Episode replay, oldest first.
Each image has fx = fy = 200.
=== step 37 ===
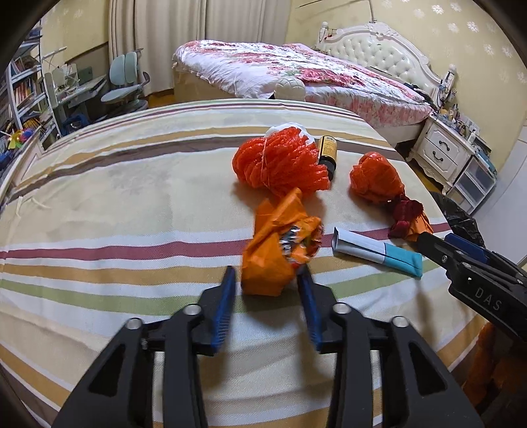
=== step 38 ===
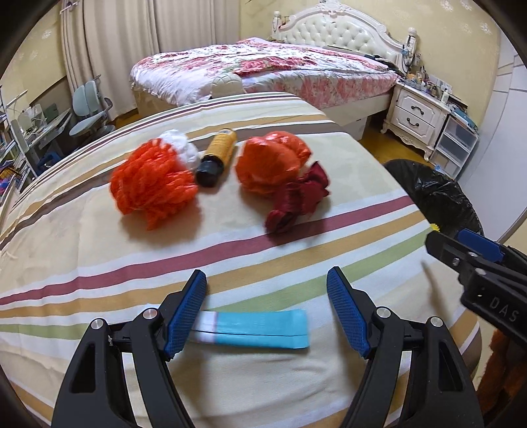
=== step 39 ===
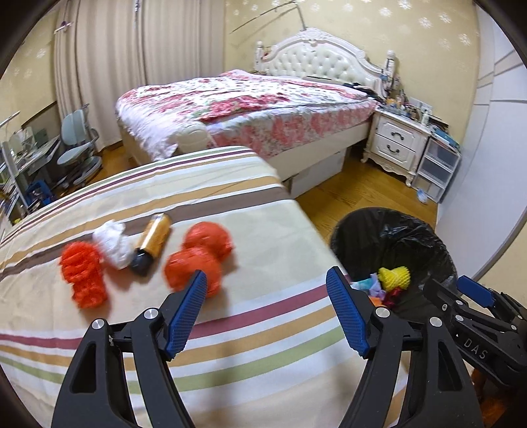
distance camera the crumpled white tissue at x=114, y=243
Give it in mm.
146 mm
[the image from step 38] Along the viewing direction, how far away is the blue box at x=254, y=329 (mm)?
95 mm
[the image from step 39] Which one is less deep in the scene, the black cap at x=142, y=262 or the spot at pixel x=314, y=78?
The black cap at x=142, y=262
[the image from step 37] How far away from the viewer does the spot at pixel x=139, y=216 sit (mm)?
149 mm
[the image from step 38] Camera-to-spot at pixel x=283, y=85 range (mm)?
588 mm
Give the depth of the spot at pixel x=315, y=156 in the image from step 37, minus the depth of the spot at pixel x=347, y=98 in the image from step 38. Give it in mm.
-748 mm
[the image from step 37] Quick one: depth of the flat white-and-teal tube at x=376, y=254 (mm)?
138 mm
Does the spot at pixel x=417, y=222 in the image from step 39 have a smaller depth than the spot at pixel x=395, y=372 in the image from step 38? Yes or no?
No
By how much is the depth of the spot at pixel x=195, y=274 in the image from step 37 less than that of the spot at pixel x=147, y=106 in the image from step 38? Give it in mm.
1149 mm
